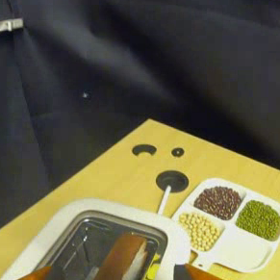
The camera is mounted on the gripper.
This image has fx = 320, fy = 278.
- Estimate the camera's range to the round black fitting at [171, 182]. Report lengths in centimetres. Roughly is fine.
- Maybe 53 centimetres.
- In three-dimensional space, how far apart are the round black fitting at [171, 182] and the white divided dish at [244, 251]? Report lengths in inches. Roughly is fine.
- roughly 8 inches
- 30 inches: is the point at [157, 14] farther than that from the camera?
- No.
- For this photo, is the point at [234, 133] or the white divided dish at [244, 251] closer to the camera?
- It looks like the white divided dish at [244, 251] is nearer.
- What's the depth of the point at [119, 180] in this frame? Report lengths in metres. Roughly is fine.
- Close to 0.54 metres.
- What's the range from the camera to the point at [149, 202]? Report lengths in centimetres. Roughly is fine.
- 49 centimetres or so.
